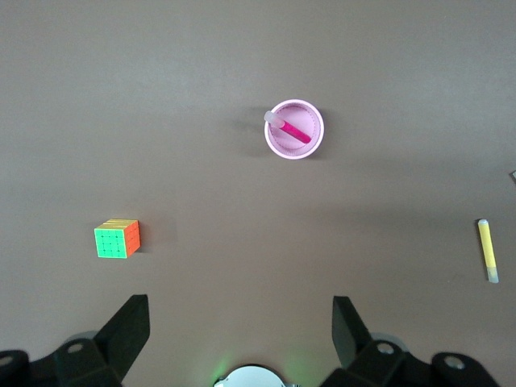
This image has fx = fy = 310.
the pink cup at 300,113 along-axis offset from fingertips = 0.40 m
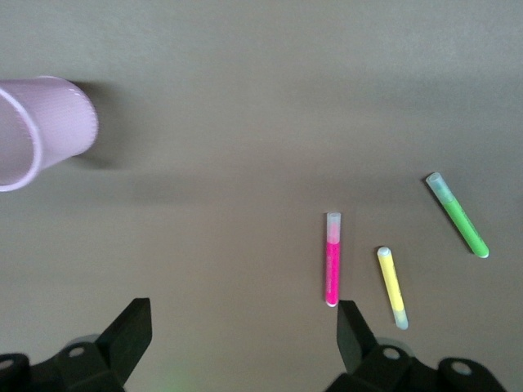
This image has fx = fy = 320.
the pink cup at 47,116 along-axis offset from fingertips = 0.10 m
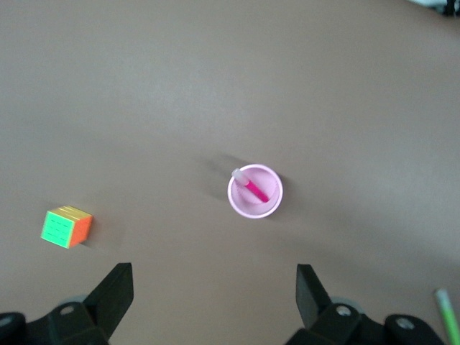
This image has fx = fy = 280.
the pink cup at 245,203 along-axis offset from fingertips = 0.37 m
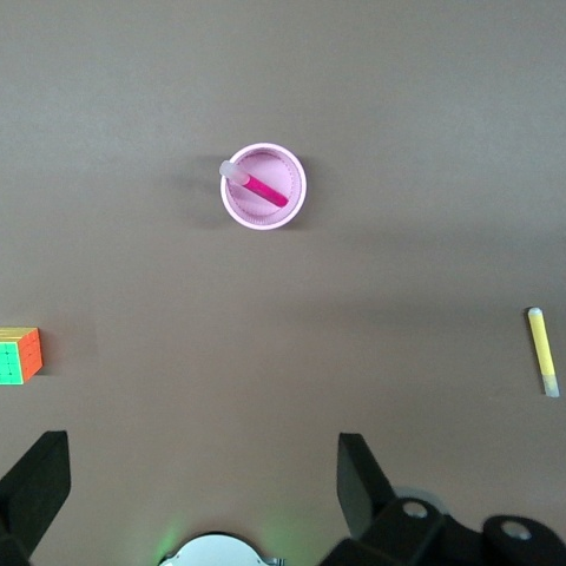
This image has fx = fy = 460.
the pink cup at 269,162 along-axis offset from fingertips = 0.41 m
